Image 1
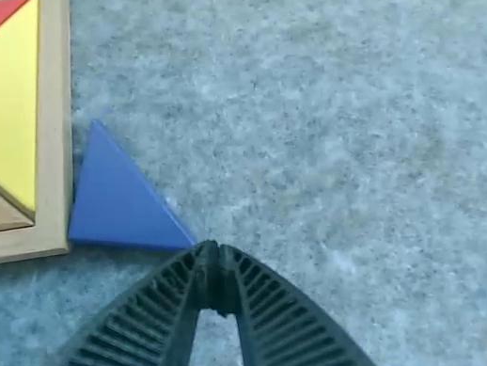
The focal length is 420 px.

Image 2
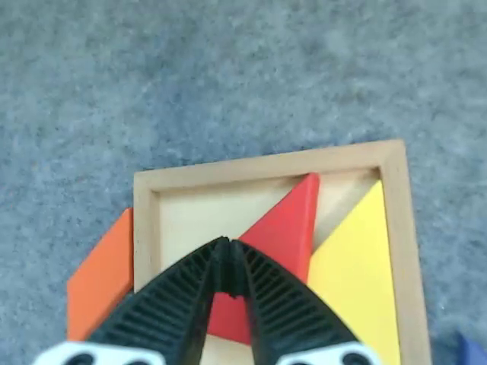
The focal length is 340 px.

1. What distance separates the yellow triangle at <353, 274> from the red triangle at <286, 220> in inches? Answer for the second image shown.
Estimated: 1.3 inches.
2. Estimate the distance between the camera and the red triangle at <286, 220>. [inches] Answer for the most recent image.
The depth is 5.5 inches.
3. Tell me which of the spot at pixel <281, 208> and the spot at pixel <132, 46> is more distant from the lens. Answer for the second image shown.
The spot at pixel <132, 46> is deeper.
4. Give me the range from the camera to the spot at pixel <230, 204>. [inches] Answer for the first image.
Somewhere near 6.3 inches.
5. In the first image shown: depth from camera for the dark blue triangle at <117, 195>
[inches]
Estimated at 6.1 inches.
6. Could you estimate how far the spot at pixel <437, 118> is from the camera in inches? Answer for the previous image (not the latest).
Somewhere near 6.7 inches.
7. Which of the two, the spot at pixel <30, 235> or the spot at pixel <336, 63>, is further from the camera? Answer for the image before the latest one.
the spot at pixel <336, 63>
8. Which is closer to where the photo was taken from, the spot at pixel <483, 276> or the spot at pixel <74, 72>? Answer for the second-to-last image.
The spot at pixel <483, 276> is closer.
